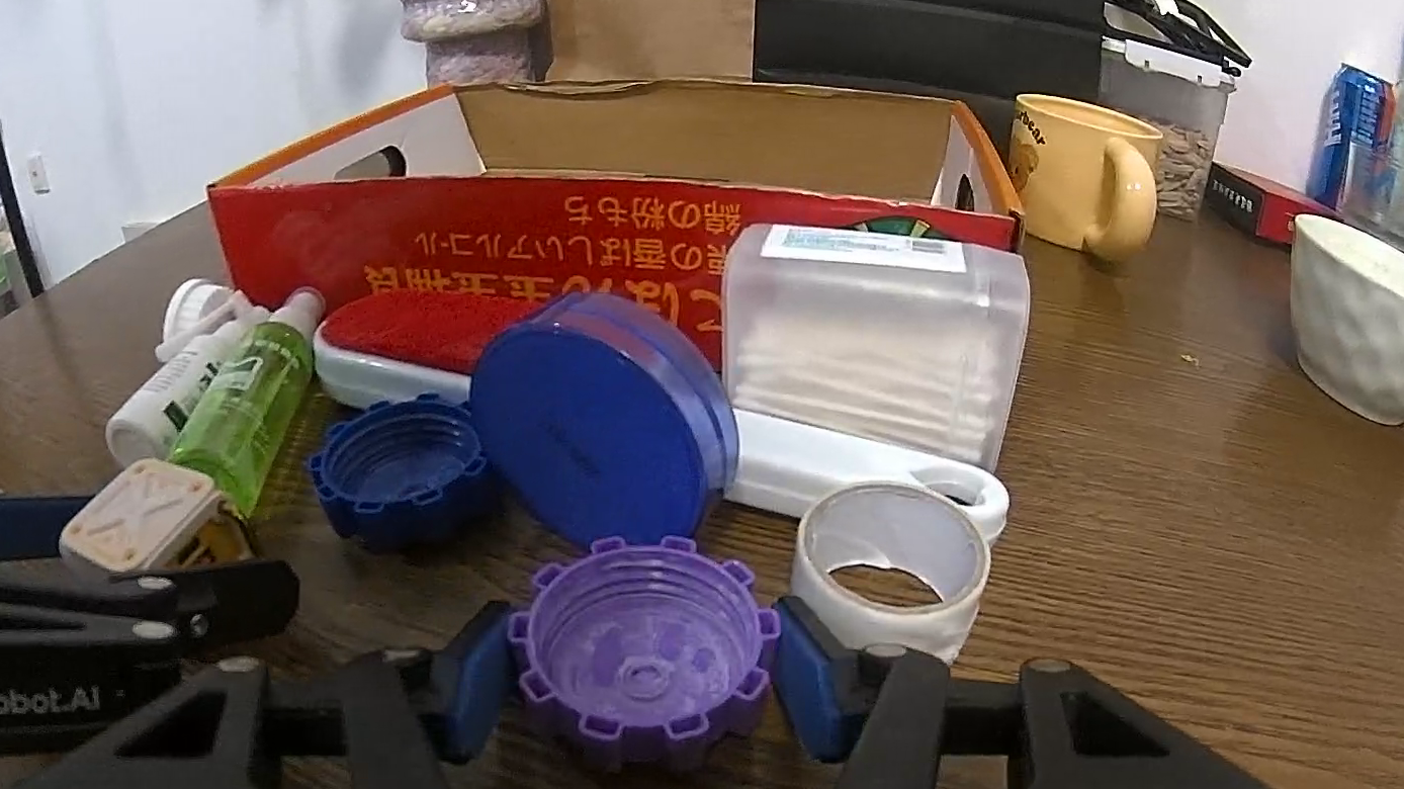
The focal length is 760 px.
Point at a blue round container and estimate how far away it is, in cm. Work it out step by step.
Location: (601, 411)
Endpoints: (524, 322), (696, 528)
Size in pixels = sqrt((696 - 524)^2 + (528 - 322)^2) = 268 px
Real size ≈ 6.0 cm
Distance = focal length * real size / size in pixels = 760 * 6.0 / 268 = 17.0 cm
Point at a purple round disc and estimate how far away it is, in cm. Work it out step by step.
Location: (645, 648)
Endpoints: (516, 650), (771, 654)
Size in pixels = sqrt((771 - 516)^2 + (654 - 650)^2) = 255 px
Real size ≈ 4.5 cm
Distance = focal length * real size / size in pixels = 760 * 4.5 / 255 = 13.4 cm
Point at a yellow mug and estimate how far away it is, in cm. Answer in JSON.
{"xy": [1078, 160], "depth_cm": 34.2}
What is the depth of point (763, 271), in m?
0.196
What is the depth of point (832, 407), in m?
0.206
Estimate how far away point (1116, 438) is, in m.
0.227
